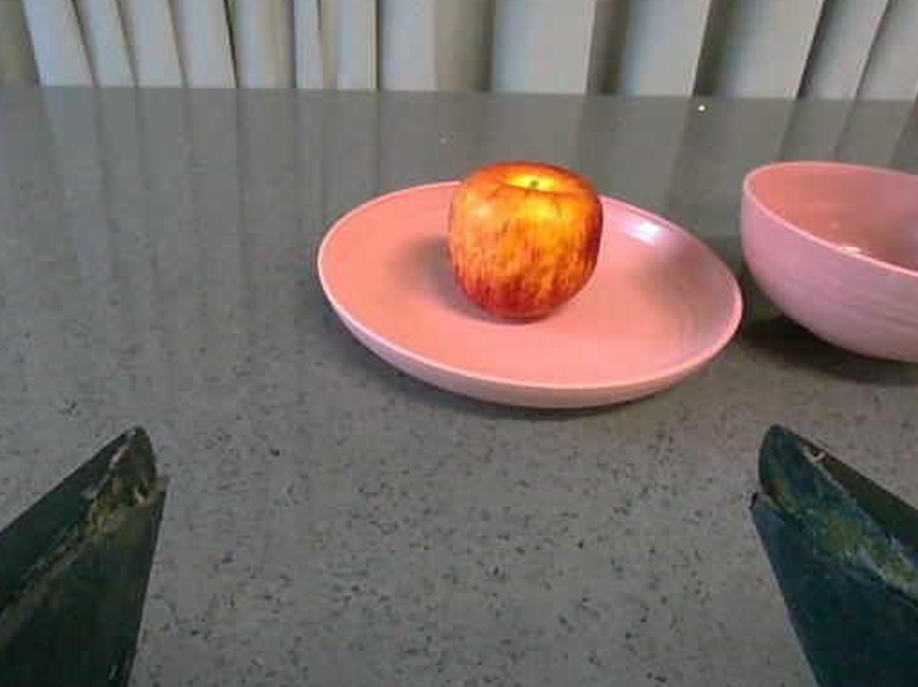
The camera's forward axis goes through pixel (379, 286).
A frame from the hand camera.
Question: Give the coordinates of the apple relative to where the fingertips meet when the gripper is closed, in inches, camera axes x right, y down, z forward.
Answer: (2.1, -1.9, 7.8)

